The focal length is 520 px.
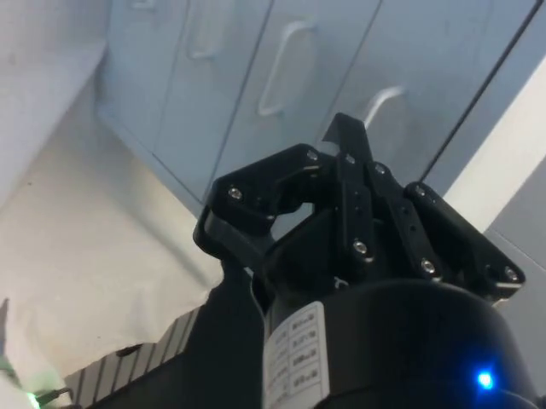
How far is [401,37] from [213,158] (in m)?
0.19

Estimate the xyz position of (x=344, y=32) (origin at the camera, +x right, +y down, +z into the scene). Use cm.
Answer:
(4.2, -10.9, 31.5)

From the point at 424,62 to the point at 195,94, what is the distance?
202mm

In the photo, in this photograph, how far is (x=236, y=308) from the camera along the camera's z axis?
1.16 meters

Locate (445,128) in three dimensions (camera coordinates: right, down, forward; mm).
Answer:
(94, -47, 286)

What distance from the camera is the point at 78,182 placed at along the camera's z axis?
1.920 ft

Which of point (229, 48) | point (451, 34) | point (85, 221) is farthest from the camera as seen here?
point (85, 221)

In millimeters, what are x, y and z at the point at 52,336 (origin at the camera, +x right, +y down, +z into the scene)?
(-323, 180, 761)

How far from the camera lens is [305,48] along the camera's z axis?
334mm

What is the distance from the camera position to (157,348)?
3.488 feet

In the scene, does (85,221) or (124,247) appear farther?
(124,247)

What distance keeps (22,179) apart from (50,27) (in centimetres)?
15.0

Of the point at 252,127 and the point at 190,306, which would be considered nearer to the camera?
the point at 252,127

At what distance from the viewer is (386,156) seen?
0.32 metres

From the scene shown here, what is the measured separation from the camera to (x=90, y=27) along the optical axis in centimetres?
47.0

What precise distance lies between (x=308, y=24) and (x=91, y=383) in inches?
33.13

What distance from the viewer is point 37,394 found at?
737mm

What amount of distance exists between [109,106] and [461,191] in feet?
1.17

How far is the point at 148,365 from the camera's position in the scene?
1.09 m

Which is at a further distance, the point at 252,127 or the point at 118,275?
the point at 118,275

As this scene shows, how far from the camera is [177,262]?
2.827ft

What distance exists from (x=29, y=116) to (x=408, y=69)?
0.35 metres

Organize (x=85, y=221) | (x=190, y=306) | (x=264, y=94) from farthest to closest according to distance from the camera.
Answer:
(x=190, y=306), (x=85, y=221), (x=264, y=94)
